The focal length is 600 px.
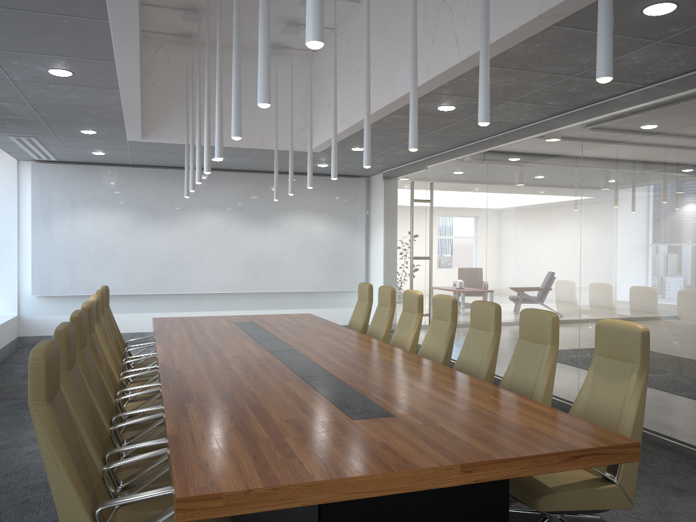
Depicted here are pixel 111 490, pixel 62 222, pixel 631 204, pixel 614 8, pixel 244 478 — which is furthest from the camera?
pixel 62 222

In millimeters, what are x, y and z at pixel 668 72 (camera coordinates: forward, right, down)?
(5469, 2908, -1711)

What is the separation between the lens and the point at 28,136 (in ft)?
29.0

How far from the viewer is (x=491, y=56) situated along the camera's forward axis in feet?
16.5

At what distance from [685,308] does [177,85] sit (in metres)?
7.37

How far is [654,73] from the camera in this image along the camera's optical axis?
5511mm

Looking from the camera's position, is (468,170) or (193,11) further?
(468,170)

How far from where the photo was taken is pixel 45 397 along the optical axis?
9.15 ft

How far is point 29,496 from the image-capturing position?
4.53m

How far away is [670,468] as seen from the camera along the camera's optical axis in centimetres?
521

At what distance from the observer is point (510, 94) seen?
20.6 ft

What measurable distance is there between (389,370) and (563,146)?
3903 millimetres

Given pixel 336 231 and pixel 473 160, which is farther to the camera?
pixel 336 231

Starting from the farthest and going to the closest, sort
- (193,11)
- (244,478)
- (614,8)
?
1. (193,11)
2. (614,8)
3. (244,478)

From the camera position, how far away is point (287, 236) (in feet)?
41.8

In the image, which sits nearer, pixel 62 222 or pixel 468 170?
pixel 468 170

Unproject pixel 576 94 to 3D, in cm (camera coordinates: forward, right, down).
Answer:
(625, 236, -173)

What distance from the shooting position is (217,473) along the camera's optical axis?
2.62 m

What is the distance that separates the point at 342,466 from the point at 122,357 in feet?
16.5

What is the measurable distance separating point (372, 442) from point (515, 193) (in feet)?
19.0

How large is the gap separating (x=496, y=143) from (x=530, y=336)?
14.2ft

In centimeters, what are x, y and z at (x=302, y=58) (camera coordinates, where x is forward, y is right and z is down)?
(970, -73, -325)

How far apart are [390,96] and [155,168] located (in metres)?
6.93
